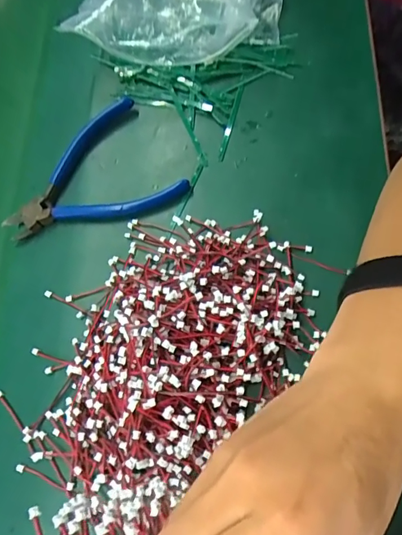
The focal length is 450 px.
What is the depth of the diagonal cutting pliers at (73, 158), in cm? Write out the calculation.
Edges: (2, 225), (190, 185)
Real size parallel to the image plane: about 15.5 cm
Apparent size = sqrt((190 - 2)^2 + (225 - 185)^2) = 192 px
Distance from the camera = focal length * real size / apparent size = 450 * 15.5 / 192 = 36.3 cm
